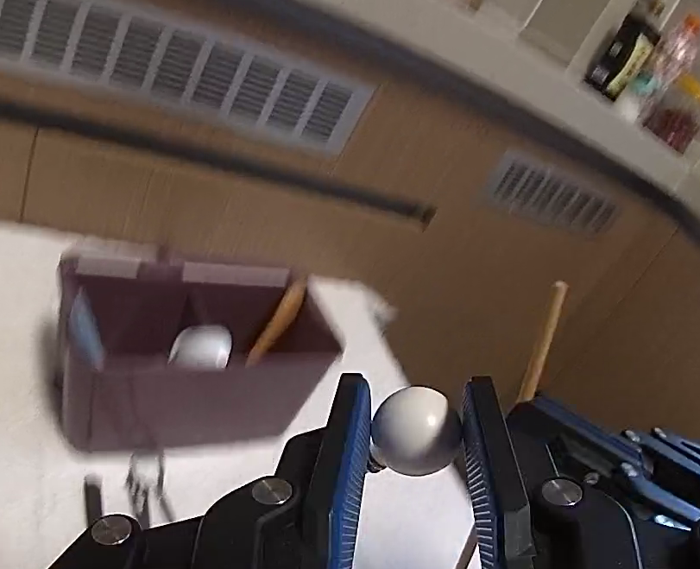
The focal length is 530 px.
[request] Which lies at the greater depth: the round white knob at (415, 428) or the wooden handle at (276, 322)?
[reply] The wooden handle.
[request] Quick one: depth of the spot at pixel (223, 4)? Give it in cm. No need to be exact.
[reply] Around 38 cm.
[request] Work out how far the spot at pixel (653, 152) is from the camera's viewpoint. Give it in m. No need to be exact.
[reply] Around 0.64 m.
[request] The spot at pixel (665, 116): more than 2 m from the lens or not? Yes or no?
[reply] No.
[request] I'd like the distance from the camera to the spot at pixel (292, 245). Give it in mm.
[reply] Around 577 mm.
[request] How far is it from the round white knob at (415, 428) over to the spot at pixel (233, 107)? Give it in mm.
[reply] Around 402 mm.
